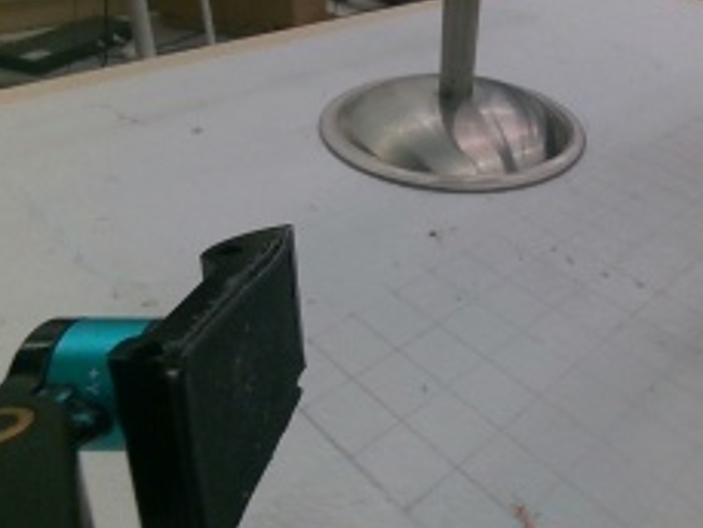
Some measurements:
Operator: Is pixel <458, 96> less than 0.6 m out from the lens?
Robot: Yes
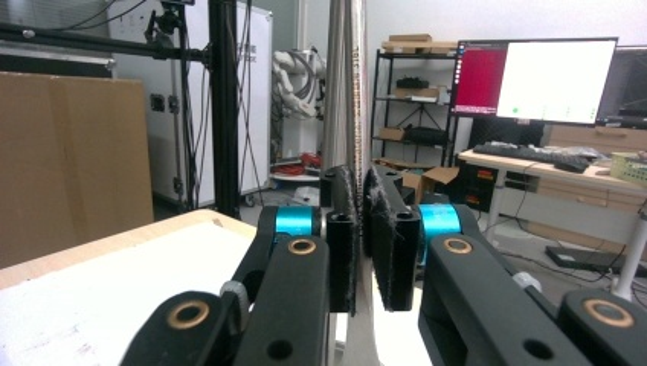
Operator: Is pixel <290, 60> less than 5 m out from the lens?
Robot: Yes
